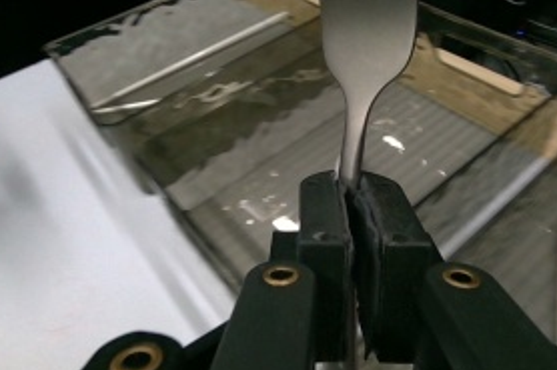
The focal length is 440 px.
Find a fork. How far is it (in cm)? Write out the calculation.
Location: (353, 37)
Endpoints: (327, 63), (410, 53)
Apparent size = √((410 − 327)² + (63 − 53)²) = 84 px
True size ≈ 2.1 cm
Distance from the camera = focal length × true size / apparent size = 440 × 2.1 / 84 = 11.0 cm
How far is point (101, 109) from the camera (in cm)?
42.8
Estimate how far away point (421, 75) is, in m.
0.40
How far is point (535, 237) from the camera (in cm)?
28.6
